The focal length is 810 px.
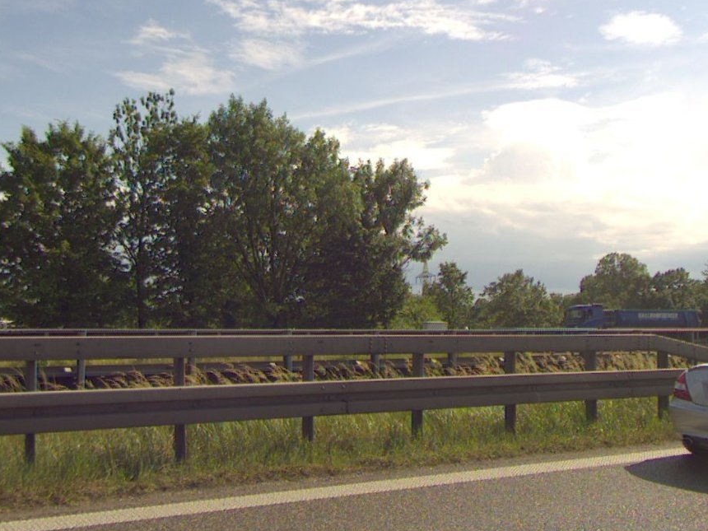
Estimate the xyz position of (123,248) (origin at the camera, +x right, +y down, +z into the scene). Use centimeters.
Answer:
(-996, -74, 3405)

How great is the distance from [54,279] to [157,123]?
23.0 feet

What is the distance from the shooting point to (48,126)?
30.9 metres

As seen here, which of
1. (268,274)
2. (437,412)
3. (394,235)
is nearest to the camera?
(437,412)

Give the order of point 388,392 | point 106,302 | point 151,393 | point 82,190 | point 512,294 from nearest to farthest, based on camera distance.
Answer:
point 151,393 < point 388,392 < point 106,302 < point 82,190 < point 512,294

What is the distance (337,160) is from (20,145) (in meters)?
12.6

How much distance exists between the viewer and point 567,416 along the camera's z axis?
971 centimetres

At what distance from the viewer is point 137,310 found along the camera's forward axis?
102ft

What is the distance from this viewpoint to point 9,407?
590cm

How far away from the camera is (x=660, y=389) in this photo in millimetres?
8101

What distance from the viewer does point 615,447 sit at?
343 inches

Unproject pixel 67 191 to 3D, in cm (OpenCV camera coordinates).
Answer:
(-1104, -275, 3029)

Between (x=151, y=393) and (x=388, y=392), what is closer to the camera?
(x=151, y=393)

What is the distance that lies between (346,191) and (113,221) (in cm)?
939

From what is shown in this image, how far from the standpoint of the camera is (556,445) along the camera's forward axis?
8622mm

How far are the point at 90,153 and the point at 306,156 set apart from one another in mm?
8678

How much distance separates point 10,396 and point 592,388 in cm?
642

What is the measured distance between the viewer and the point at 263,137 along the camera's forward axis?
32929mm

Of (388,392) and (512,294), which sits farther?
(512,294)

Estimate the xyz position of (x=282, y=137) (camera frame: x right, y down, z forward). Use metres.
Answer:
(-2.92, -4.95, 32.78)

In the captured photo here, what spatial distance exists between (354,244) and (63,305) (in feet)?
42.9

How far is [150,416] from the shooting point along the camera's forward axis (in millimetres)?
6520

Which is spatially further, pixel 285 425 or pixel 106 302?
pixel 106 302
